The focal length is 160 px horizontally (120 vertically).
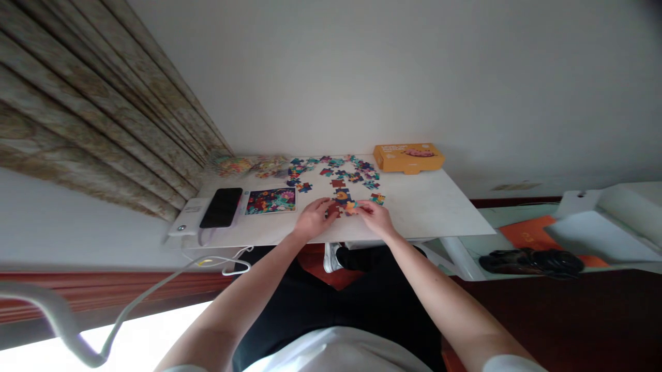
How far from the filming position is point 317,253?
1078 mm

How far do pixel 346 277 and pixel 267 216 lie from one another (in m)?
0.709

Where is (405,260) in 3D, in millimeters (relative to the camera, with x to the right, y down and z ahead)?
(163, 208, 341)

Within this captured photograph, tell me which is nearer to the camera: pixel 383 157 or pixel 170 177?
pixel 170 177

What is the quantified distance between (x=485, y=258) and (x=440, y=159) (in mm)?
546

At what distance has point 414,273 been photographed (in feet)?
1.061

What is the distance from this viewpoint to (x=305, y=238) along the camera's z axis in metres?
0.381

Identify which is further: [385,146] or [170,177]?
[385,146]

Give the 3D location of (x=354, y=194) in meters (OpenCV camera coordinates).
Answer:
(0.088, 0.034, 0.542)

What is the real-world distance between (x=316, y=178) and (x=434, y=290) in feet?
1.580

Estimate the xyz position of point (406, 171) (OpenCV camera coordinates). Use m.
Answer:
(0.294, -0.075, 0.603)

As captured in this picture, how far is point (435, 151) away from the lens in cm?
60.7

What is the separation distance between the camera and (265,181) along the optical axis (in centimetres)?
59.0

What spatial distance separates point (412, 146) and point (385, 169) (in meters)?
0.188

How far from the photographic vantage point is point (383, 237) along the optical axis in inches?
15.24

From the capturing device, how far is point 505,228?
0.714 meters

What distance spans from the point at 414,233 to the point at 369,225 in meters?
0.134

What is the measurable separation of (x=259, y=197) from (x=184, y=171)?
237mm

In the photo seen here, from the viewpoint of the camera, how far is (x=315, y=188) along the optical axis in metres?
0.563

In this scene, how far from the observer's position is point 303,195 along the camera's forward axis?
0.543 meters
